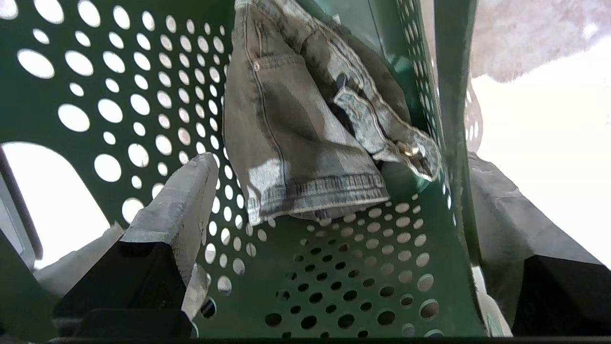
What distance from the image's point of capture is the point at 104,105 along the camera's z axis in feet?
0.501

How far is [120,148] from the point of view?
0.520 feet

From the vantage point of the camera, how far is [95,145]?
0.149 m

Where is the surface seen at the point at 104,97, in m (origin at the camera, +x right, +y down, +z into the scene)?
(-0.102, -0.038, 0.153)

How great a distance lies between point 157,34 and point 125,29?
0.87 inches

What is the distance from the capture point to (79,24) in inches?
5.71

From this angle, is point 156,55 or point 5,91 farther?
point 156,55

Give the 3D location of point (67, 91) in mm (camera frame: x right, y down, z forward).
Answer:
(-110, -37, 140)

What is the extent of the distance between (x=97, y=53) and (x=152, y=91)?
32 millimetres

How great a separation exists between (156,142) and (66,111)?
0.044 metres

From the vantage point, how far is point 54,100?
0.136 metres

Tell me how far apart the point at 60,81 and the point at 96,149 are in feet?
0.109

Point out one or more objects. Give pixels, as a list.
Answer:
- clothes [296,134]

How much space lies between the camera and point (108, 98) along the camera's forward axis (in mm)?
155

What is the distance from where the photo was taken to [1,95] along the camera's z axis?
0.116 metres

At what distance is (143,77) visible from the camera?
0.565 feet
